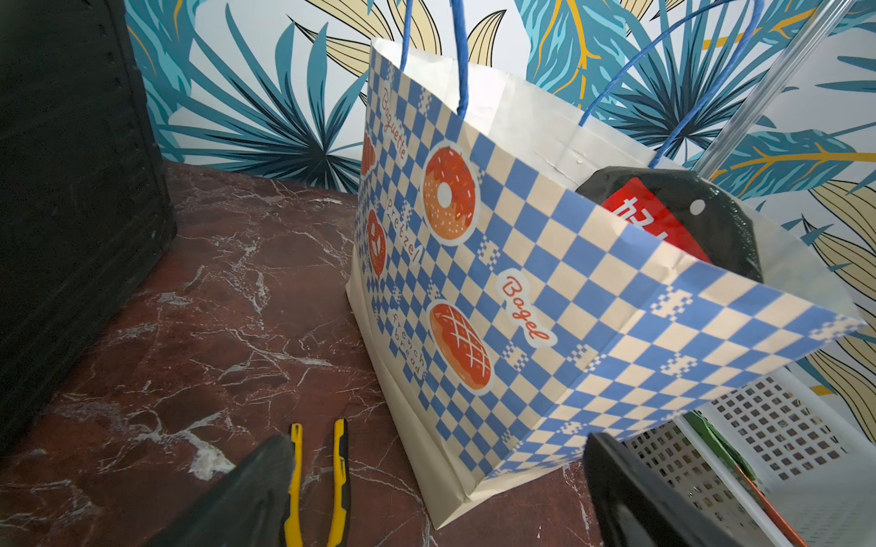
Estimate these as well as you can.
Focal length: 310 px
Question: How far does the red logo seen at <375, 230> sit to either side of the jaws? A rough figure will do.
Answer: left 50 mm

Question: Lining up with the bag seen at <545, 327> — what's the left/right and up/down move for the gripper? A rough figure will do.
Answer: right 48 mm, up 6 mm

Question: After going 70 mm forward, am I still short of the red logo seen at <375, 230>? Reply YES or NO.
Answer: YES

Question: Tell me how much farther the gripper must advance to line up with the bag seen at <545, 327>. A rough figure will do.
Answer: 49 mm

